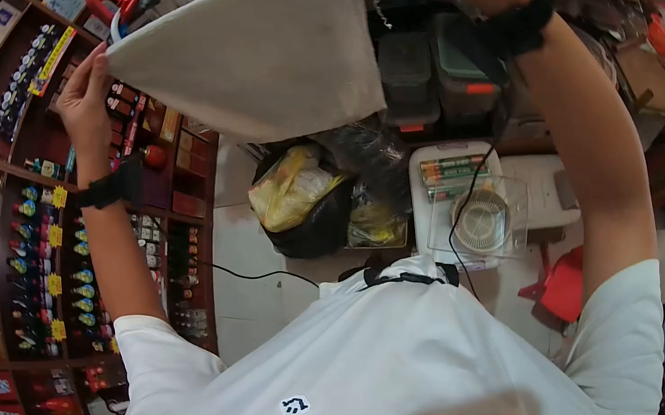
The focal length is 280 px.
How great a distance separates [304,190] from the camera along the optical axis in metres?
1.067

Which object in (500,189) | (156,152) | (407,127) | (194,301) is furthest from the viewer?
(194,301)

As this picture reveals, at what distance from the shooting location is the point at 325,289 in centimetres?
61.7

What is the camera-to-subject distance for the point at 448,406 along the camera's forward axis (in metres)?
0.155

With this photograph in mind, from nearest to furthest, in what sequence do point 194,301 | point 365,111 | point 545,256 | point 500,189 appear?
point 365,111
point 500,189
point 545,256
point 194,301

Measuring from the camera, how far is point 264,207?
1.115 meters

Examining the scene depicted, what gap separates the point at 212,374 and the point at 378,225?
3.111ft

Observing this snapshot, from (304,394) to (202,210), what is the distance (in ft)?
6.554

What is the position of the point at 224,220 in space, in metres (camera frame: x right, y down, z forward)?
(-0.766, 0.094, 1.854)

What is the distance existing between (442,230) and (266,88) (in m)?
0.746

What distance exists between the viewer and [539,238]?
1.211m

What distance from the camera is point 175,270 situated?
5.379 ft

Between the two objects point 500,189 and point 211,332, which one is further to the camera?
point 211,332

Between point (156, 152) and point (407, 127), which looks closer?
point (407, 127)

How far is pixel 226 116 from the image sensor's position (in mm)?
413

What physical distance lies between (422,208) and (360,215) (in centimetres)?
29.0

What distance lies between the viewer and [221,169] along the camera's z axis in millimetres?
2008

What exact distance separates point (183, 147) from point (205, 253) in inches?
31.06

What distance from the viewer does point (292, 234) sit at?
1.169 m

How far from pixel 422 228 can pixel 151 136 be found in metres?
1.709

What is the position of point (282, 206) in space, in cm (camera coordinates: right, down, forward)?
(-19.9, -0.3, 107.9)

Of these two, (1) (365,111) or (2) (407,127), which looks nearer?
(1) (365,111)

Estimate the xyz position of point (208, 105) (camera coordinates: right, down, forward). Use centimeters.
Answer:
(-19.5, -15.9, 37.9)
